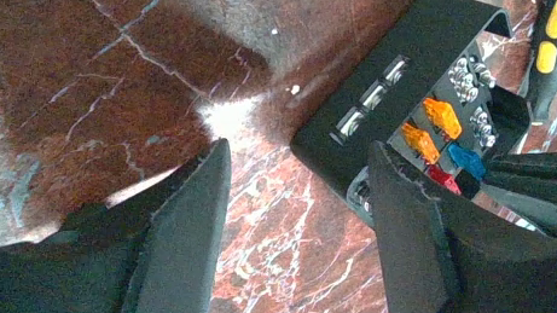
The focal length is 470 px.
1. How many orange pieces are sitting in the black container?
There are two orange pieces in the black container.
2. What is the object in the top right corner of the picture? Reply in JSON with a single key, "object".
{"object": "black item with yellow parts, only partly in view"}
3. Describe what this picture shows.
Two dark gripper fingers reach over a reddish-brown, marble-patterned surface toward a black container holding small silver, orange, red and blue pieces.
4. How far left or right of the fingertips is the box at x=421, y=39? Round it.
right 5 centimetres
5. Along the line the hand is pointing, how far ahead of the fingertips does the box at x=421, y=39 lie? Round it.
about 4 centimetres
